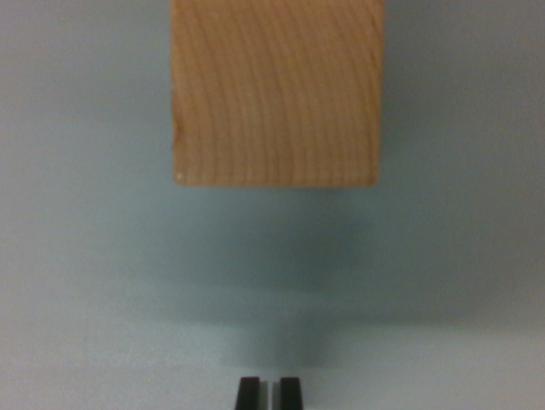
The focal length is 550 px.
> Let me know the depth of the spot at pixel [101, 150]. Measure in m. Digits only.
0.160
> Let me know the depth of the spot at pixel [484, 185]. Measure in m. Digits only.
0.160
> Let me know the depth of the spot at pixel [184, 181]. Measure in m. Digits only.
0.118
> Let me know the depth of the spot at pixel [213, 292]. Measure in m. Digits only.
0.163
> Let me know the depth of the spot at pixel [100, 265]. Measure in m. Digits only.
0.162
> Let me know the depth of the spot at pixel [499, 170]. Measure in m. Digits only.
0.159
